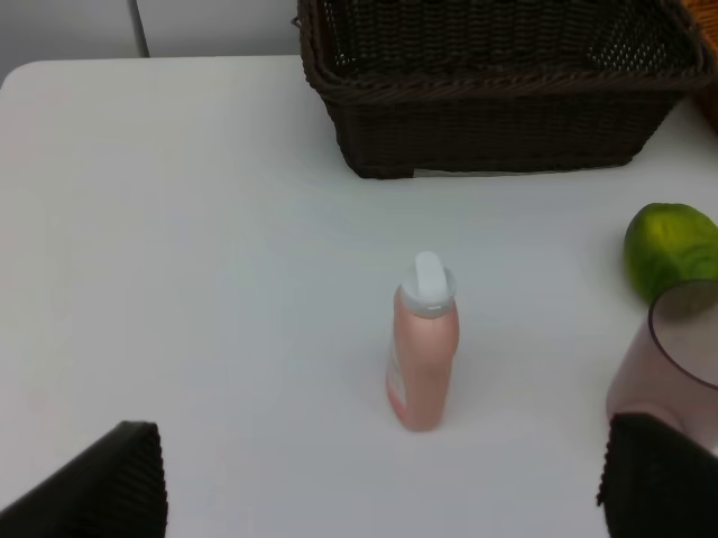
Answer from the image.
Question: Suppose the robot picks up the pink bottle @ <424, 342>, then the mauve cup. Which way does its hand move between the picks, left or right?
Answer: right

Question: Suppose the pink bottle @ <424, 342> slid a tiny bit right within the picture. Would its on-screen distance from the mauve cup grow?
Answer: no

Question: Does the green fruit @ <671, 240> appear somewhere other than right of the photo's centre?
Answer: no

